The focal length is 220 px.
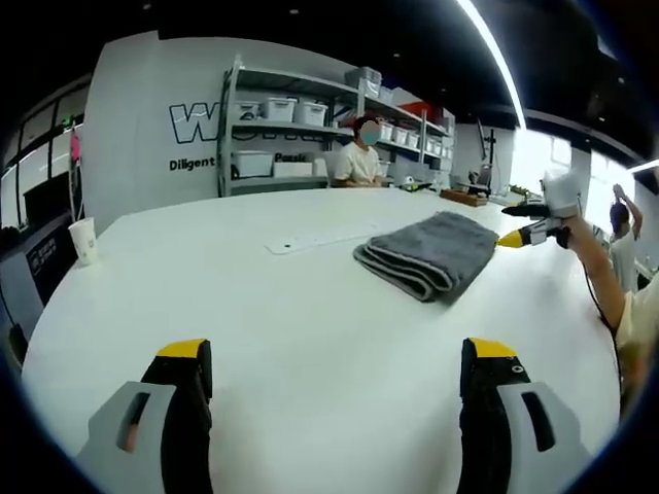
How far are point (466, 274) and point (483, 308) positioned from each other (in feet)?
0.188

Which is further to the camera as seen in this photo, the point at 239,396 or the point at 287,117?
the point at 287,117

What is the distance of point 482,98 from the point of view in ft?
10.121

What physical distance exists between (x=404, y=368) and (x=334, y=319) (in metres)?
0.086

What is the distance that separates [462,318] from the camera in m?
0.209

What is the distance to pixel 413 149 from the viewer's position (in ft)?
10.601

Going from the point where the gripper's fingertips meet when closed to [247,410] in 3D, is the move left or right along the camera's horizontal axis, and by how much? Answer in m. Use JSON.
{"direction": "left", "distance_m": 0.056}

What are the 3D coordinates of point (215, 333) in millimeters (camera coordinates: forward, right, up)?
(170, -110, -82)

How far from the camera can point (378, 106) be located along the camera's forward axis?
8.866 feet

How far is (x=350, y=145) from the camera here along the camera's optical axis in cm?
170.6

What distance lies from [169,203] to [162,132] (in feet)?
2.651

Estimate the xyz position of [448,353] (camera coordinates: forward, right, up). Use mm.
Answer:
(163, 106, -99)

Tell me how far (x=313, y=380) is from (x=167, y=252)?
34.5 cm

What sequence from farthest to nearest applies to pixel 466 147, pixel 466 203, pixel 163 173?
pixel 466 147 > pixel 163 173 > pixel 466 203

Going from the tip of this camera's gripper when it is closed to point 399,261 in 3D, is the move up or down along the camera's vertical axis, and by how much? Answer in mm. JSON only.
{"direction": "up", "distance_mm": 30}

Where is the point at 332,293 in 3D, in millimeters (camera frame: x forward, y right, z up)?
(251, -2, -55)

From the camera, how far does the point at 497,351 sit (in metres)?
0.075

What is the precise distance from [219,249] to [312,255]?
16.4 centimetres

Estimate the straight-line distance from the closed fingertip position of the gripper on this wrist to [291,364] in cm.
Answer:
6.0

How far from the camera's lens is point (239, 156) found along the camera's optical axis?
74.65 inches

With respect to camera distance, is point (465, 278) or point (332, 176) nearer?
point (465, 278)

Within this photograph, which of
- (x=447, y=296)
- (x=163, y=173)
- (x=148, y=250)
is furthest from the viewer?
(x=163, y=173)

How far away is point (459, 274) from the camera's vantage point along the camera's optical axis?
0.251 m

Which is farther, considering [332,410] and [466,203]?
[466,203]

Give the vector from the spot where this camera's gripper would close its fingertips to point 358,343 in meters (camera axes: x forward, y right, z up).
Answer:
(0.056, 0.025, -0.036)

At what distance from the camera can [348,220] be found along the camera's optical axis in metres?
0.546

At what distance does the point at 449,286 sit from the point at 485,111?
6.034m
